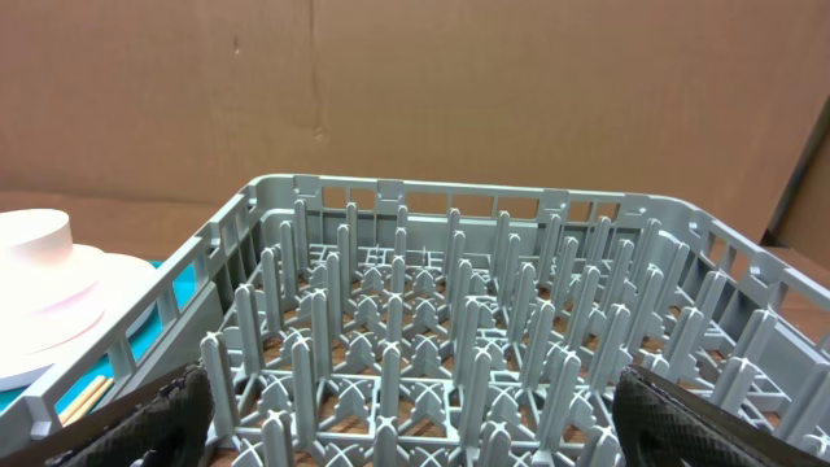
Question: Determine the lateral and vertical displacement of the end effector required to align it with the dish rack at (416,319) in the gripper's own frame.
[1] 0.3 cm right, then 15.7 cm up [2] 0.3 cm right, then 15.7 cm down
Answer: [2]

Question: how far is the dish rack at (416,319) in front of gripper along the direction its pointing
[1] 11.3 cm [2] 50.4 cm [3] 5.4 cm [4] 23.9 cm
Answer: [4]

